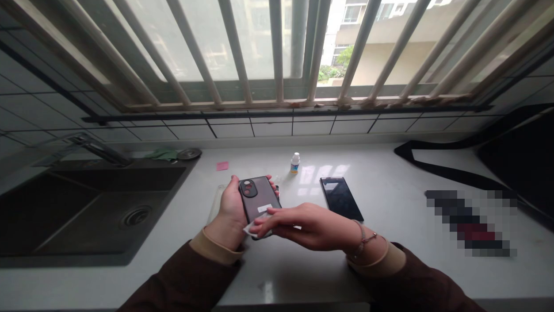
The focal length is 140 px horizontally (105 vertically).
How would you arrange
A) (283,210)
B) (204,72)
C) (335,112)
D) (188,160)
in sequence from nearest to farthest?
(283,210), (204,72), (335,112), (188,160)

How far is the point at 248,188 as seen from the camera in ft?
1.06

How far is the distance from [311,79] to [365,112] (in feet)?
0.77

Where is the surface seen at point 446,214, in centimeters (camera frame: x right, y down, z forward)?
(42.4, 19.5, 34.1)

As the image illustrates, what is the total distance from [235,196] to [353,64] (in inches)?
20.76

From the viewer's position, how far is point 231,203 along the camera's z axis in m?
0.28

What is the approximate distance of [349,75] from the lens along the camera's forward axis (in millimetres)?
400

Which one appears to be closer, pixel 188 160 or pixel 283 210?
pixel 283 210

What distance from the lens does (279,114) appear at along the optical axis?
0.48 metres

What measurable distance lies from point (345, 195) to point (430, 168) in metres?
0.32

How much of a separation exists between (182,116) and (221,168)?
267 millimetres

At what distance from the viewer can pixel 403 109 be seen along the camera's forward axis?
1.533 feet

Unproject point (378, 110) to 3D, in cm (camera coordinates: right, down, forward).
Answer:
(34.1, -20.5, 47.0)

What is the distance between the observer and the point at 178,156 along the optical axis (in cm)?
55.7

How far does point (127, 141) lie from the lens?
58.5cm

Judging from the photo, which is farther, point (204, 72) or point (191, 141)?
point (191, 141)

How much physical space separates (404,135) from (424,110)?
0.438ft

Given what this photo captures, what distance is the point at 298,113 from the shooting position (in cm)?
48.3

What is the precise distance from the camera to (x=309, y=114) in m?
0.48

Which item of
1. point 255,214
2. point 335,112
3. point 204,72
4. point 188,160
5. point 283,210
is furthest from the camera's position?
point 188,160

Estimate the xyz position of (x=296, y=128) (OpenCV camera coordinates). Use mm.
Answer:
(74, -135, 537)

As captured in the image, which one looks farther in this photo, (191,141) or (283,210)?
(191,141)

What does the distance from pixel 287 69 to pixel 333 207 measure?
608 millimetres
